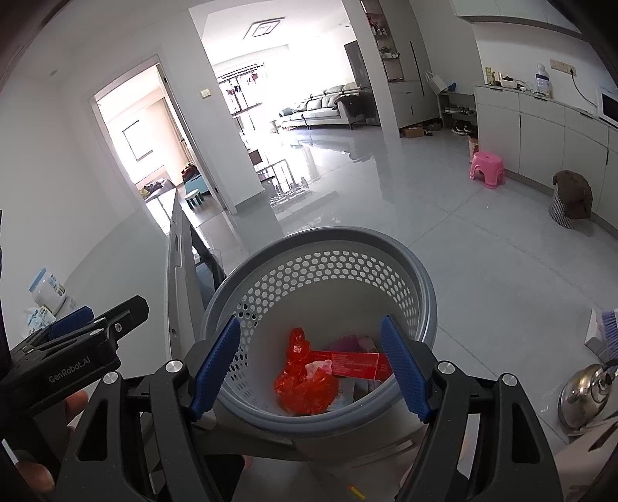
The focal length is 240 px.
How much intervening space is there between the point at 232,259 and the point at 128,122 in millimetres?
5658

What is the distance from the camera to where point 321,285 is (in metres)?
0.380

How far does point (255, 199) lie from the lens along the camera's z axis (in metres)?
2.516

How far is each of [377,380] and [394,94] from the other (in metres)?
3.515

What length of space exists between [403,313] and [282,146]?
4759 millimetres

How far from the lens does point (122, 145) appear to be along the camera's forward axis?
4.023 meters

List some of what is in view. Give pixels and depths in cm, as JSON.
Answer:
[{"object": "pale wad", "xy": [319, 366], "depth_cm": 31.7}, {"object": "crumpled red plastic bag", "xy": [305, 390], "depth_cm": 28.4}, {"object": "flat red carton", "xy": [355, 363], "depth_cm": 29.3}]

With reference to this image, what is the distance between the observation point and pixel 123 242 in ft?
2.132

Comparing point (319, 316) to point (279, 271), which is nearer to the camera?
point (279, 271)

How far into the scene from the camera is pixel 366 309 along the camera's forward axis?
0.360 meters

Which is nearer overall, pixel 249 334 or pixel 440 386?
pixel 440 386

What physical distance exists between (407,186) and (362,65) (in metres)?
2.908

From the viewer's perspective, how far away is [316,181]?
2.396 meters

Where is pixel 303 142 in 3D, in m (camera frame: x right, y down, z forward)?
(-0.134, -2.258, 4.035)

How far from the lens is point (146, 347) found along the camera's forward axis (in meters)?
0.232

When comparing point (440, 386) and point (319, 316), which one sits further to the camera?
point (319, 316)

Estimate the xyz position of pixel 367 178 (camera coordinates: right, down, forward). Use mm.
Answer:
(547, -801, 2108)

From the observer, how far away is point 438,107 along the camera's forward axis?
2.858 meters
